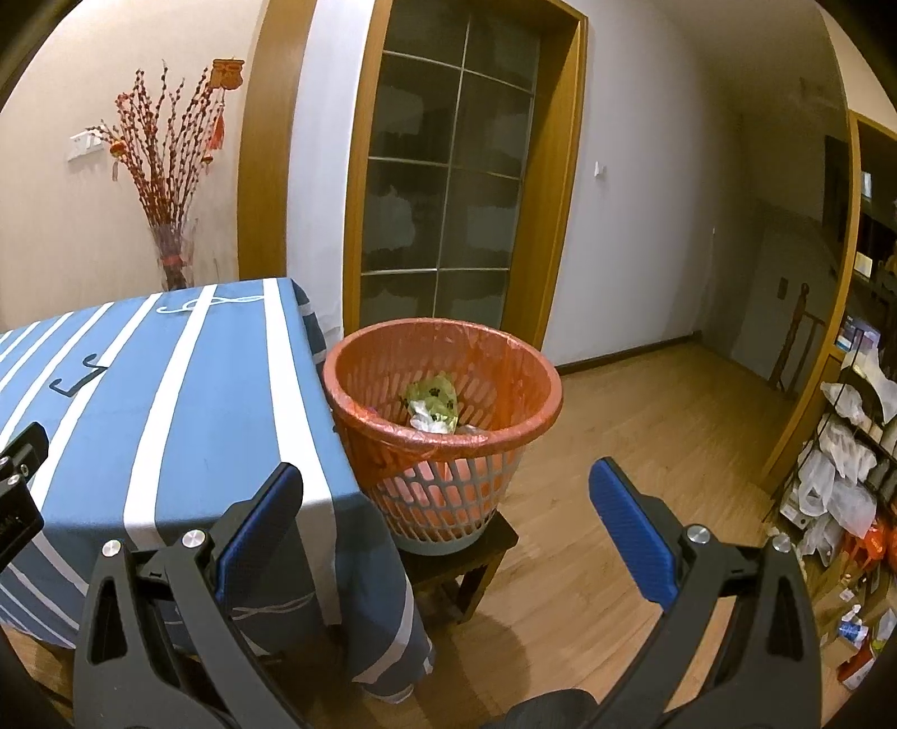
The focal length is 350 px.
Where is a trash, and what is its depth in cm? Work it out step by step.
Location: (431, 401)
Endpoints: (409, 412), (456, 400)
Size in the image = √((456 - 409)² + (412 - 400)²) = 49 px
Actual size ≈ 7.7 cm
Distance = focal length × actual size / size in the image = 350 × 7.7 / 49 = 55.0 cm
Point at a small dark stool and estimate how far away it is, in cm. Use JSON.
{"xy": [477, 563], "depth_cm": 47.5}
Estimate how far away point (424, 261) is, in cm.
157.3
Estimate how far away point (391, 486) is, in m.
0.363
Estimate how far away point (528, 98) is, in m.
1.370
